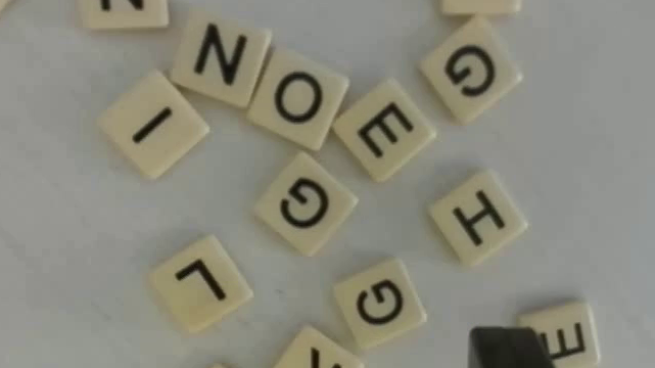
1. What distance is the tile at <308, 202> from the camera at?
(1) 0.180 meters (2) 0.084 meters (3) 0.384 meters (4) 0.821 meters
(1) 0.180 meters
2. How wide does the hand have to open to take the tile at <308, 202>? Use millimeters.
19 millimeters.
